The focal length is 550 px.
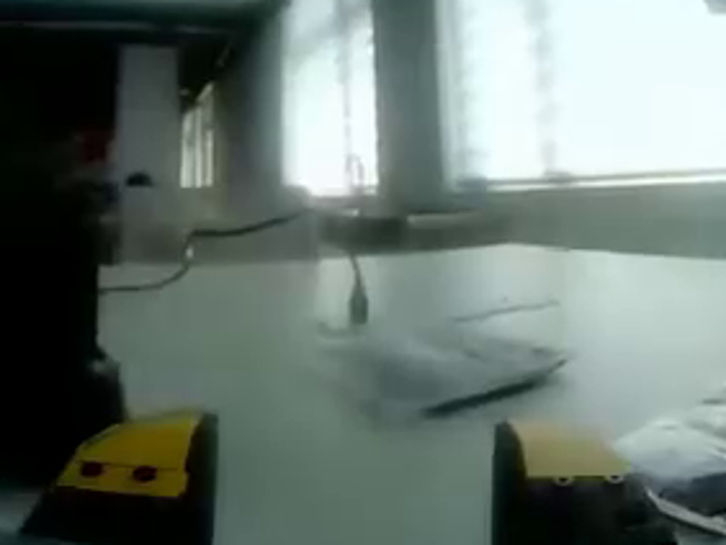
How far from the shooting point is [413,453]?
333 mm

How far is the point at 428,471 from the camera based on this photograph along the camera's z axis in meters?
0.305

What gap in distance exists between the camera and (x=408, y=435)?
36.4 centimetres

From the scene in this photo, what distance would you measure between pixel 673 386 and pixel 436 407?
192 mm

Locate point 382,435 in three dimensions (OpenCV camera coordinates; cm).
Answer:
(1.4, 11.4, 36.7)

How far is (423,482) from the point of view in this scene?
0.954 feet

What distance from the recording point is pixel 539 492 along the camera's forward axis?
87mm

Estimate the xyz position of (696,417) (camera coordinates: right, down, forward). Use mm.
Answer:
(221, 103, 304)

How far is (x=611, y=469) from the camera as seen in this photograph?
3.59 inches

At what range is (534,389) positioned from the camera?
1.414 feet

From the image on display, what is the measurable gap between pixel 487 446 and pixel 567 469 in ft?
0.835

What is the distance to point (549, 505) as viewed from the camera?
0.084 m

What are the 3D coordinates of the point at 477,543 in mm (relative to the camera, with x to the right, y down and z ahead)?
(51, 121, 216)

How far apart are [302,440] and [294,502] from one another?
0.317ft

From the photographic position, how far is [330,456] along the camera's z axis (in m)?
0.340

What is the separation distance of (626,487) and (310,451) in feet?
0.939
